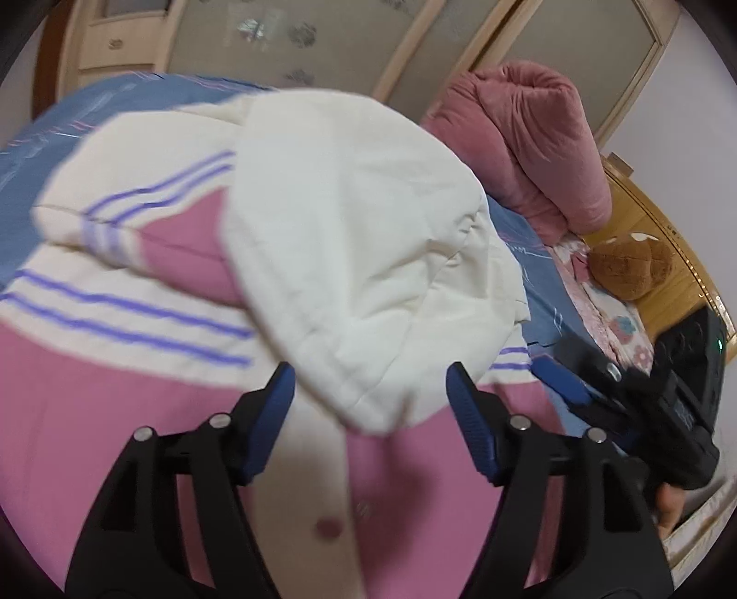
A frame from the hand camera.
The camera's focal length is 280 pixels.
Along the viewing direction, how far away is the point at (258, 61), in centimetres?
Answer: About 62.8 centimetres.
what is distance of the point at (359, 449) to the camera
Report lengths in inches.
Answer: About 6.6 inches.
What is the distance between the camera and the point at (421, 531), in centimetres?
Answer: About 14.5 centimetres.
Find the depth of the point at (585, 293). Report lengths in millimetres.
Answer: About 748 millimetres.
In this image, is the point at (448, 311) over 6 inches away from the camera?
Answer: Yes.
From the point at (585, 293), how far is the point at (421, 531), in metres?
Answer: About 0.935 metres.
